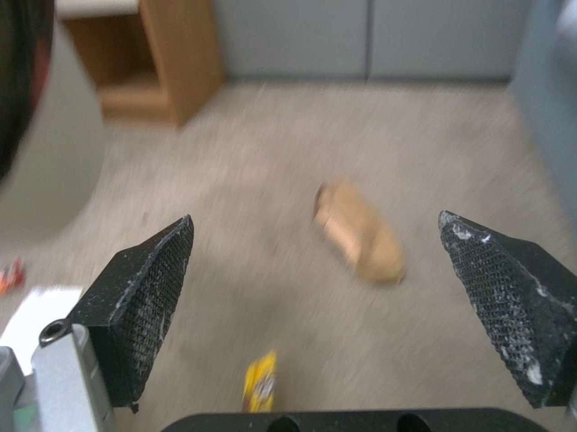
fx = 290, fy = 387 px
Which lies at a shorter distance from the camera: pixel [232, 72] or pixel [508, 107]?
Answer: That's pixel [508, 107].
Looking at this photo, what's the depth of pixel [478, 198] (m)?
Answer: The depth is 0.425 meters.
is pixel [433, 297] behind pixel [365, 114] depth-wise
(yes/no)
Answer: no
From the camera, how far is pixel [513, 209] (m)?
Answer: Somewhere near 0.402 meters.
Where along the depth axis is pixel [343, 227], counting from the camera (m)?
Answer: Maybe 0.390 meters.
